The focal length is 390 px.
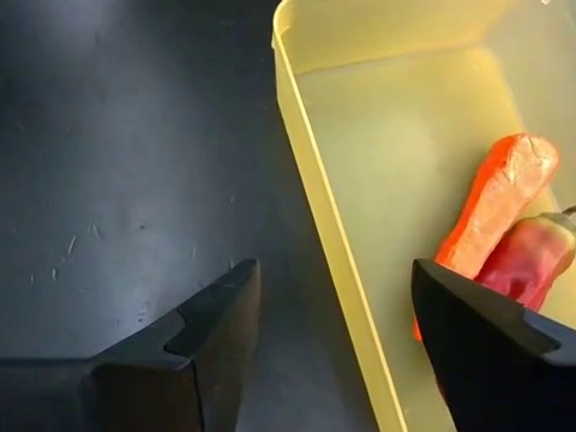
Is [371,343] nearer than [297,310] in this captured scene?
Yes

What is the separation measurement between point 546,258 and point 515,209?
32mm

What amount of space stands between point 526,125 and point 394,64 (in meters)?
0.103

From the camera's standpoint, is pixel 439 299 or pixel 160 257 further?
pixel 160 257

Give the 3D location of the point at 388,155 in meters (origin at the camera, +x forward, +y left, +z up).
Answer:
(0.250, -0.066, 0.039)

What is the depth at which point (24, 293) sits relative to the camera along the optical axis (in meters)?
0.210

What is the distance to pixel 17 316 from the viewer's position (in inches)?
8.16

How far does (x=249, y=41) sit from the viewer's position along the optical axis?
0.843 ft

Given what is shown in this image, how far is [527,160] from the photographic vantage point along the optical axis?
0.224 meters

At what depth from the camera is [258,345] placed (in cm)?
21.8

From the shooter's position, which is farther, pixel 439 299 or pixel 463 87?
pixel 463 87

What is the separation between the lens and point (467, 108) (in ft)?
0.869

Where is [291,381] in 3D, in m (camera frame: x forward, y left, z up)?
(0.216, -0.002, -0.091)

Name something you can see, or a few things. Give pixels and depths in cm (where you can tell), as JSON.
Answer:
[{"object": "carrot", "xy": [491, 197], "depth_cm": 22.2}, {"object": "yellow-green tray", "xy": [335, 205]}, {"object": "red pepper", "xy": [527, 259], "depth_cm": 21.3}]

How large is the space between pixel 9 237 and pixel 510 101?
32.7 cm

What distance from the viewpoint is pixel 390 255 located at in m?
0.237

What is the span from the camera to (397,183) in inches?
9.73

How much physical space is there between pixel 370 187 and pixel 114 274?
0.157 metres
